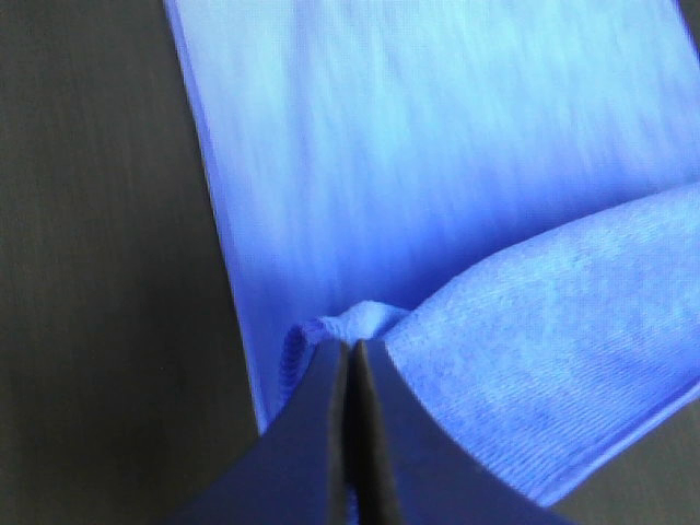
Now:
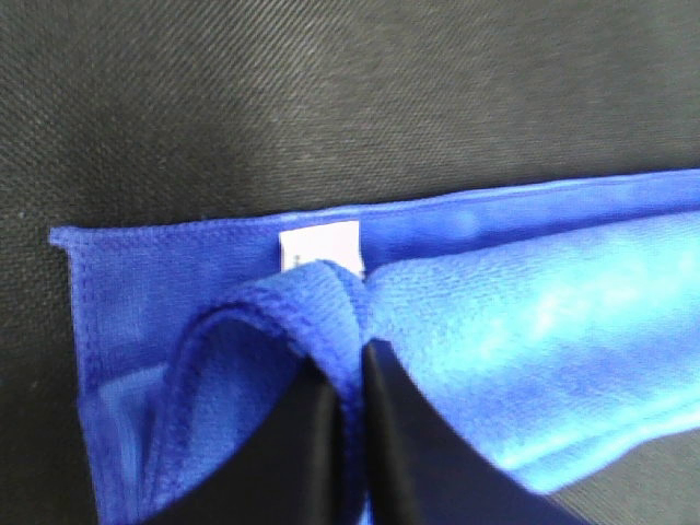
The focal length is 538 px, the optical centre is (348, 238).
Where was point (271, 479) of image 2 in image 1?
on the gripper
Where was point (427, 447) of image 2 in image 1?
on the gripper
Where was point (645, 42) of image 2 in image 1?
out of view
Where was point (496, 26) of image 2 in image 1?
out of view
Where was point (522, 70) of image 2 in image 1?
out of view
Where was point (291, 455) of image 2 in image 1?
on the gripper
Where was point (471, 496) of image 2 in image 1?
on the gripper
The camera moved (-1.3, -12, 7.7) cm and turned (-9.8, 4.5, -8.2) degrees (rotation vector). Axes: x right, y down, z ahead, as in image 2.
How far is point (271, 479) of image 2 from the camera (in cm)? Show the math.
Same point in image 1: it moves with the camera, so can't triangulate
Depth by eye ≈ 6.8 cm
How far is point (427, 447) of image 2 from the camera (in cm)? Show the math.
Same point in image 1: it moves with the camera, so can't triangulate
Depth by eye ≈ 7.6 cm
